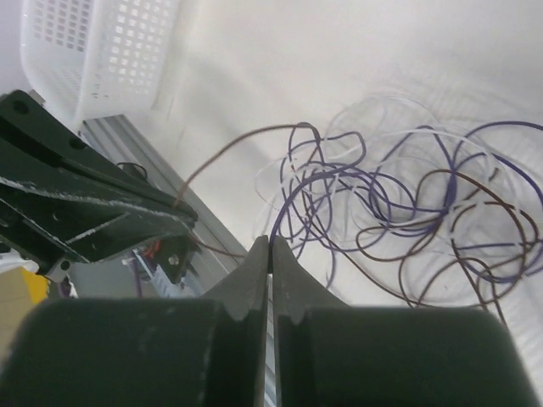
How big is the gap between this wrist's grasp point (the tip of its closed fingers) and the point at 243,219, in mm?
199

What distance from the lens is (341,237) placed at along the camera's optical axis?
27.6cm

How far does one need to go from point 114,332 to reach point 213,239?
1.148 ft

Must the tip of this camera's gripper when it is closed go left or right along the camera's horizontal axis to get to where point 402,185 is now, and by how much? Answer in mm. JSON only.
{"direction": "right", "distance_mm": 94}

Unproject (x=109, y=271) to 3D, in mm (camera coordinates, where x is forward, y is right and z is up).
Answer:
(556, -278, -119)

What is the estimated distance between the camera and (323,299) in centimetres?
8.0

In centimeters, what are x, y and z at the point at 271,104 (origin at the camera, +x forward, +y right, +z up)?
(31.7, -0.3, 9.1)

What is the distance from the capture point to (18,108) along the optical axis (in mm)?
184

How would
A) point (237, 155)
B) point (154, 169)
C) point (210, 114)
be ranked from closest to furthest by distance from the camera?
point (237, 155), point (210, 114), point (154, 169)

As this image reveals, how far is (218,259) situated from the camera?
1.228 feet

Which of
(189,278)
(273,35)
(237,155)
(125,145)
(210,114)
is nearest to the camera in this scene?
(273,35)

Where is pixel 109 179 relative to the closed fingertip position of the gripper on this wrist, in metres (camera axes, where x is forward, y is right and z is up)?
(0.037, -0.091, 0.030)

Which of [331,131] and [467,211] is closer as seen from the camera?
[467,211]

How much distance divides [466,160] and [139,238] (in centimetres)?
21.2

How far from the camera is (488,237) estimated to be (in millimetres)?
210

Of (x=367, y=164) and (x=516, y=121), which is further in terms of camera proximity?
(x=367, y=164)

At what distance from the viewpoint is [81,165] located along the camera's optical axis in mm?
184

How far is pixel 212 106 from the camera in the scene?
0.371 m

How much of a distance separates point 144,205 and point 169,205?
0.013m

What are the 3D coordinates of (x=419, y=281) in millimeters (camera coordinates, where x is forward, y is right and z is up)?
(238, 103, -58)

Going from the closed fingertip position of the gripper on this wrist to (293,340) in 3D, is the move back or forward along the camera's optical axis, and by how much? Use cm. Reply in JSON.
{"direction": "back", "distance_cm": 10.5}

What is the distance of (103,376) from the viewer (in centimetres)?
3.1

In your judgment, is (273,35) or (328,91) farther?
(273,35)

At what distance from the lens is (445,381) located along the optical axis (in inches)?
1.18

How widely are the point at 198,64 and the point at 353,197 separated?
9.66 inches

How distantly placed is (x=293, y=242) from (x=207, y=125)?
0.558ft

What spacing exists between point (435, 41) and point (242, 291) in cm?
22.3
